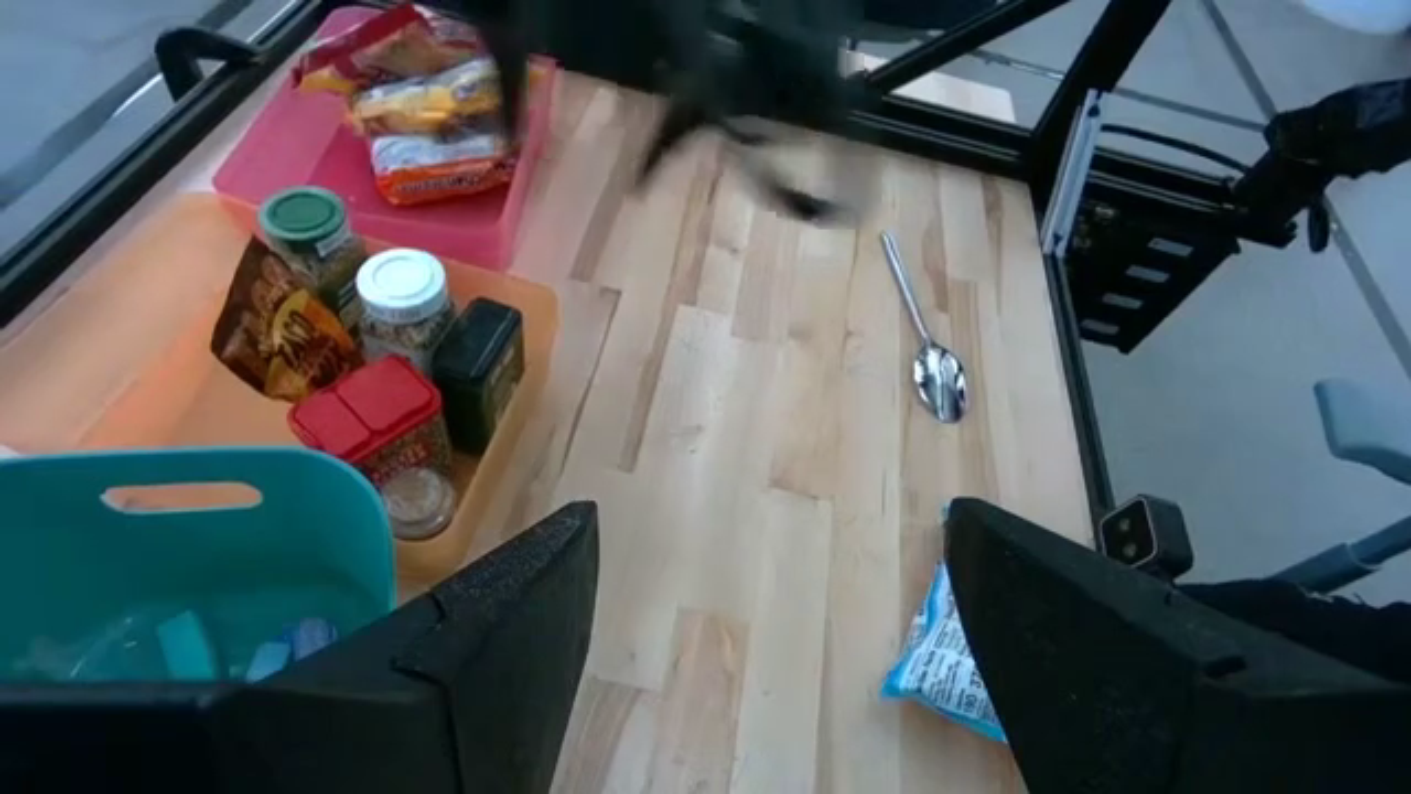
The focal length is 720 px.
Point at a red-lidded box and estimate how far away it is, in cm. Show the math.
Pixel: (369, 420)
Opposite edges: (357, 372), (379, 484)
Size in the image = sqrt((379 - 357)**2 + (484 - 372)**2) = 114 px
Actual size ~ 6.0 cm
Depth = focal length * actual size / size in the image = 720 * 6.0 / 114 = 37.9 cm
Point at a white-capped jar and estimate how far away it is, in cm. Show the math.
Pixel: (408, 309)
Opposite edges: (405, 250), (405, 356)
Size in the image = 356 - 250 = 106 px
Actual size ~ 5.8 cm
Depth = focal length * actual size / size in the image = 720 * 5.8 / 106 = 39.4 cm
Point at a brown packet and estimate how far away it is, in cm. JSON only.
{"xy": [281, 342], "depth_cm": 37.7}
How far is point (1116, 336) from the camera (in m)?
0.863
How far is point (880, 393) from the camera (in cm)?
53.5
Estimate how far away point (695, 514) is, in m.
0.451
